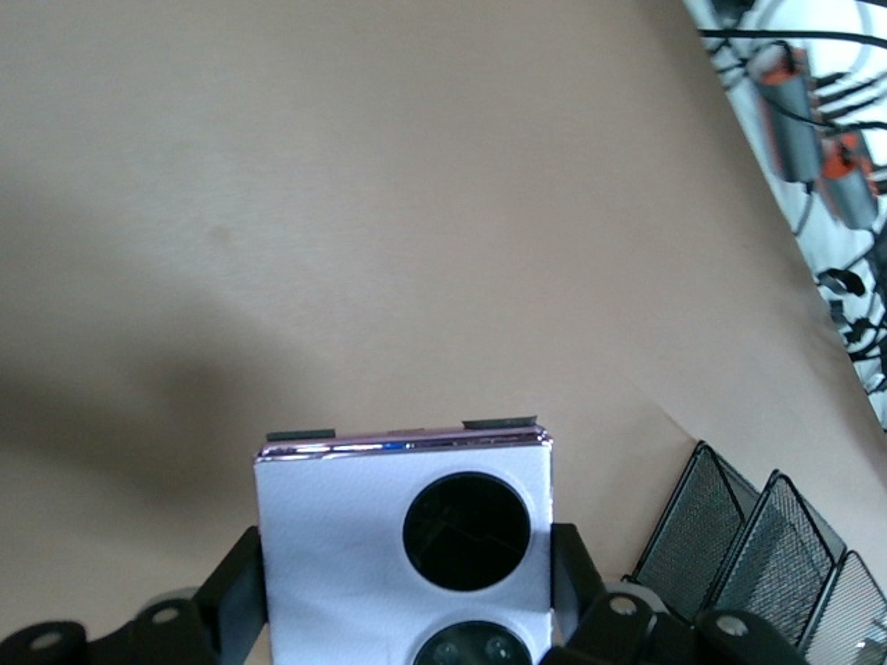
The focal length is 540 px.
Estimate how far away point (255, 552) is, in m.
0.138
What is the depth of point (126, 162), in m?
0.203
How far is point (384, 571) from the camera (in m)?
0.132
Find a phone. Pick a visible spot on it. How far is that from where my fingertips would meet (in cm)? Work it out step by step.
Where the fingertips would meet: pixel (414, 541), depth ≈ 16.4 cm
Phone: pixel (408, 536), depth ≈ 13.1 cm
Ahead = object depth − fingertip depth = 13.1 − 16.4 = -3.3 cm
Right of the fingertips ≈ 0.1 cm
Down from the fingertips ≈ -1.4 cm
Distance = √(ahead² + right² + down²) = √((-3.3)² + 0.1² + (-1.4)²) = 3.6 cm
